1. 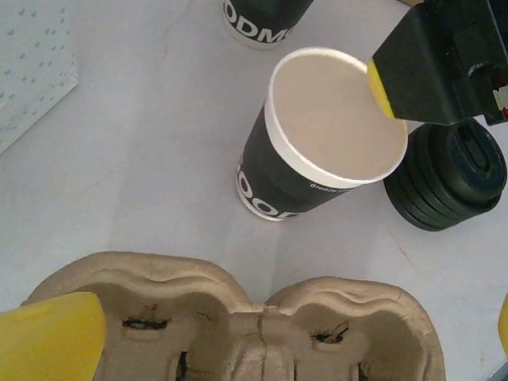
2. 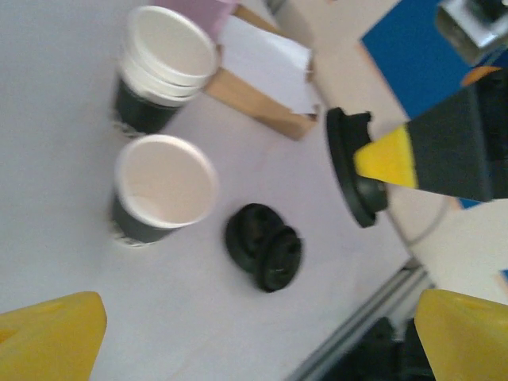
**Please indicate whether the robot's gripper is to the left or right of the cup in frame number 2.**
right

